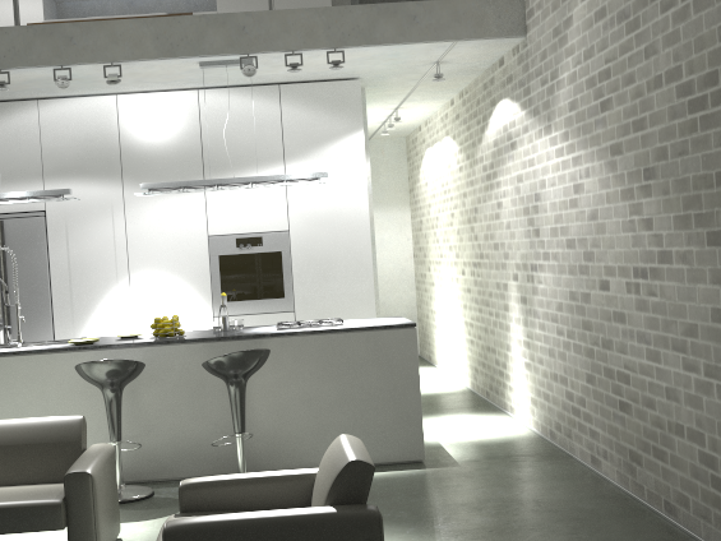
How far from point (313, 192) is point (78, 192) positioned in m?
2.02

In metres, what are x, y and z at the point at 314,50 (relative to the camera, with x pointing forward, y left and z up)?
(8.28, 0.34, 1.61)

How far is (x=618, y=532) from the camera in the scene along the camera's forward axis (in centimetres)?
581

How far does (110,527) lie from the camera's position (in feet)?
19.1

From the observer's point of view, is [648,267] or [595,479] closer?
[648,267]

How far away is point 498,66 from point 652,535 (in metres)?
4.75

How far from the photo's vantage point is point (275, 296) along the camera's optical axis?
9.74 metres

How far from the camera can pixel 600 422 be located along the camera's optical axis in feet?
23.5

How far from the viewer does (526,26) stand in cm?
837

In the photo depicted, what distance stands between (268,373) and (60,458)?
6.84 feet

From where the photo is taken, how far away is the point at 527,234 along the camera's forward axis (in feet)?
28.8

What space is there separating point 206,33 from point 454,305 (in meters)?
5.19

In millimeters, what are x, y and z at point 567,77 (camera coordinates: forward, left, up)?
(7381, -1328, 1246)

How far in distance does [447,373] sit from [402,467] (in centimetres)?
538

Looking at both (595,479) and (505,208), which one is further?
(505,208)

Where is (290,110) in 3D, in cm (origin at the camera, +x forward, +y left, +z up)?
(973, 61, 138)

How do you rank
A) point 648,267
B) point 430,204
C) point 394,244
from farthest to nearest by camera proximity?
point 394,244
point 430,204
point 648,267

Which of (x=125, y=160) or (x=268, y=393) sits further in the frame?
(x=125, y=160)

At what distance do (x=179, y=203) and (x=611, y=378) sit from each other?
4.32 meters

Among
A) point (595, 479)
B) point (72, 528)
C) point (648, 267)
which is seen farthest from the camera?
point (595, 479)

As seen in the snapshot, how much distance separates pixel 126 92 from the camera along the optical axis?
9.64m

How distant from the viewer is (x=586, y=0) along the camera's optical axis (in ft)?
22.5

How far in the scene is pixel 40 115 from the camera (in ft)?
31.3
